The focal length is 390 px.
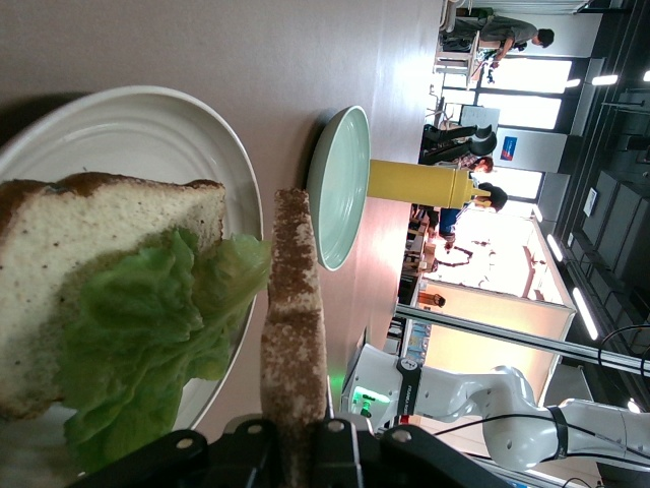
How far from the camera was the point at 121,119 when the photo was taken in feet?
0.562

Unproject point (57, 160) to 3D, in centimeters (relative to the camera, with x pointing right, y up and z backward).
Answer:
(-10.5, 3.4, -15.1)

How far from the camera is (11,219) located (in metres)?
0.128

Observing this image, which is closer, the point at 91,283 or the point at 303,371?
the point at 303,371

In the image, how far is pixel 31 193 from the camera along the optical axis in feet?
0.438

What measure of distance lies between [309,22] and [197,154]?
8.32 inches

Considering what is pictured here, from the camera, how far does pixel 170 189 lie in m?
0.199

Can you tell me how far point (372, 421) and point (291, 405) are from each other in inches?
32.88

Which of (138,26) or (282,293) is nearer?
(282,293)

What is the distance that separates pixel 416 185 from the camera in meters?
0.615

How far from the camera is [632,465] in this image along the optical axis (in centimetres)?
72.4

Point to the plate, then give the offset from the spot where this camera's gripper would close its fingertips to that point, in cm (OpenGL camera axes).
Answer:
(153,116), offset (-7.3, 12.5, -2.2)

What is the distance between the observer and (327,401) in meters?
0.127

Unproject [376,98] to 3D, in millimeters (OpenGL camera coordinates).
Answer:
(79, 248, -649)

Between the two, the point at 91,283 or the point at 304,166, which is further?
the point at 304,166

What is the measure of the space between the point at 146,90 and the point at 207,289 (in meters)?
0.107

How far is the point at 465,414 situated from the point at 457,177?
0.534 m

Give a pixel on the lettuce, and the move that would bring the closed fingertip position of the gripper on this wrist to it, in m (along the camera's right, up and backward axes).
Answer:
[143, 341], offset (-0.074, 0.020, -0.015)

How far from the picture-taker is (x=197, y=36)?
22.4cm
